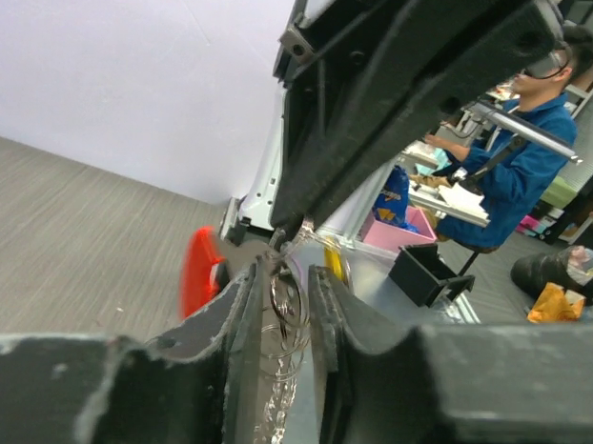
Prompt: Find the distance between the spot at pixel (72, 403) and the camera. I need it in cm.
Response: ~3.4 centimeters

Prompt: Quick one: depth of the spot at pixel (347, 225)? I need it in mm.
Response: ~909 millimeters

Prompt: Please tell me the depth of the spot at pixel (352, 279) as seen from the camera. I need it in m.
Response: ~0.781 meters

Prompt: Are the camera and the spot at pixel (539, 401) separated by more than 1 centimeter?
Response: yes

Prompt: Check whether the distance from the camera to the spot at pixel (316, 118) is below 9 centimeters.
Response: no

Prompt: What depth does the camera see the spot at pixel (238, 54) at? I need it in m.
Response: ~0.707 meters

